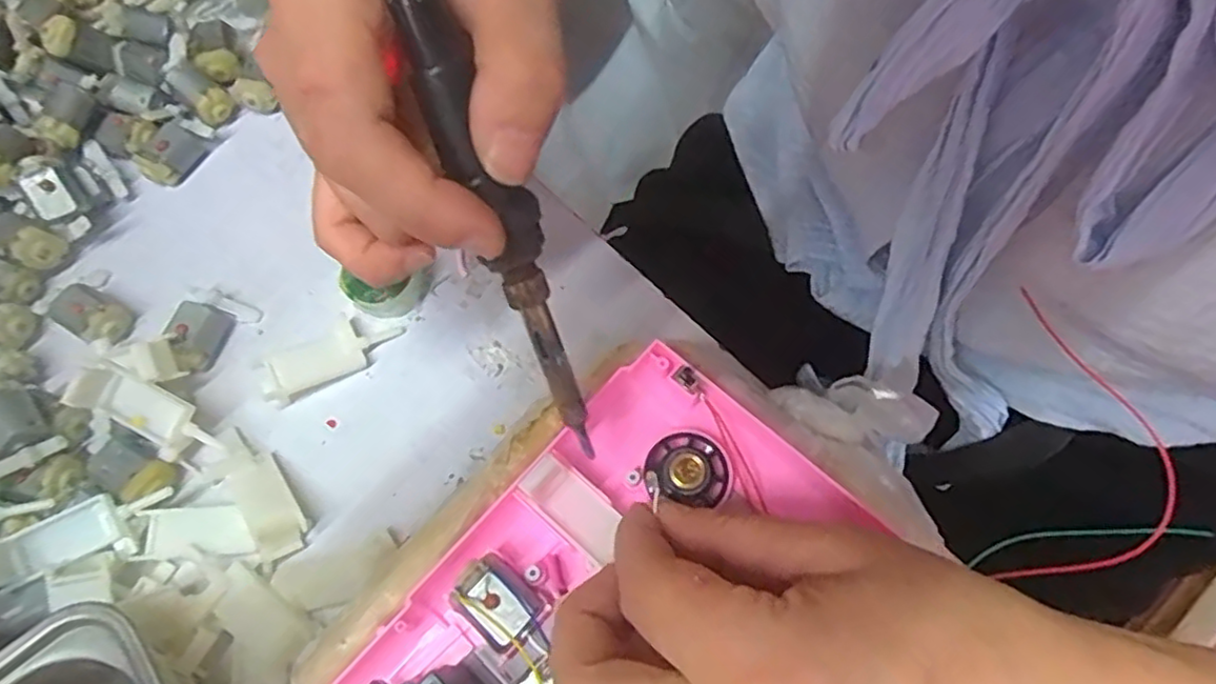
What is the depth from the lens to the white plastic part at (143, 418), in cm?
26.6
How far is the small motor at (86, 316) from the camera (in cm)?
29.1
